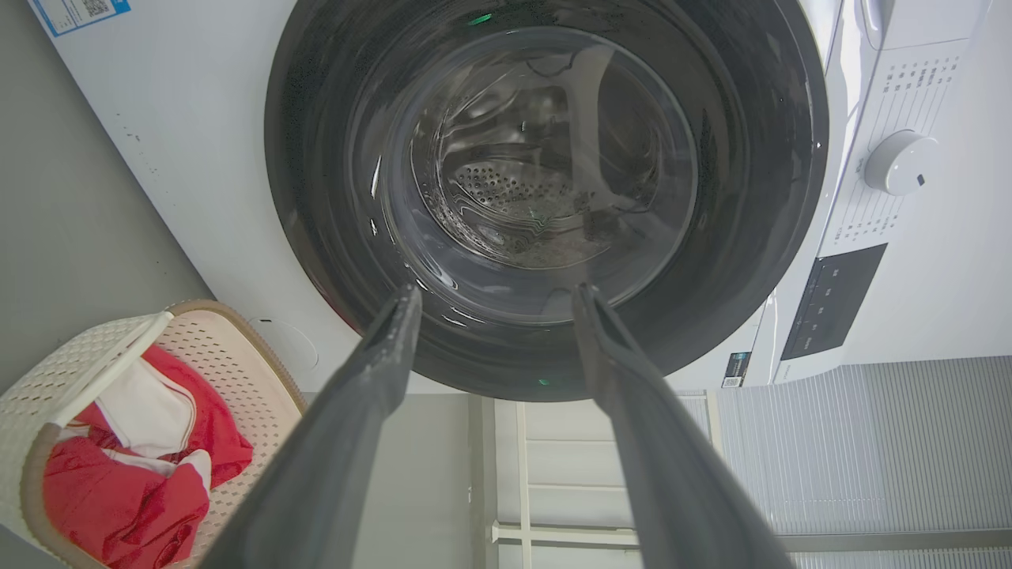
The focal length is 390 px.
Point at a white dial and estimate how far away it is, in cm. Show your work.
Position in the image: (897, 163)
Edge pixels: (889, 194), (914, 131)
Apparent size = sqrt((914 - 889)^2 + (194 - 131)^2) = 68 px
Real size ≈ 5.9 cm
Depth = focal length * real size / apparent size = 390 * 5.9 / 68 = 33.8 cm
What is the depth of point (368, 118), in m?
0.362
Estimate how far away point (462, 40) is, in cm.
32.8
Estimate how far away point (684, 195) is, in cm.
37.2
